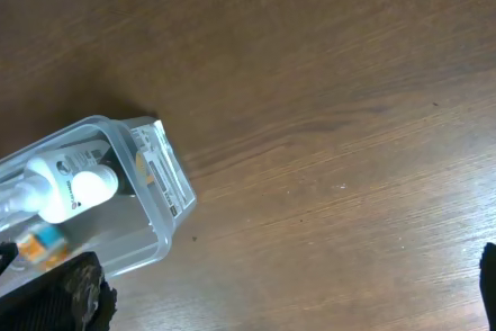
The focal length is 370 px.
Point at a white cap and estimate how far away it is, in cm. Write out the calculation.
Pixel: (96, 180)
Opposite edges: (88, 169), (102, 201)
Apparent span = √((102 - 88)² + (201 - 169)²) = 35 px
Physical span ≈ 2.8 cm
Distance from the camera = focal length · physical span / apparent span = 370 · 2.8 / 35 = 29.6 cm
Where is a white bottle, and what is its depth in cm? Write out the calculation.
Pixel: (44, 195)
Opposite edges: (35, 156), (61, 222)
Apparent span = √((61 - 35)² + (222 - 156)²) = 71 px
Physical span ≈ 6.2 cm
Distance from the camera = focal length · physical span / apparent span = 370 · 6.2 / 71 = 32.3 cm
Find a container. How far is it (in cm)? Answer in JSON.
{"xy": [124, 230], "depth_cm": 42.8}
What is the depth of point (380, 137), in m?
0.357
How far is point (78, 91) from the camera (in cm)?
40.1
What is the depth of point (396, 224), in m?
0.372
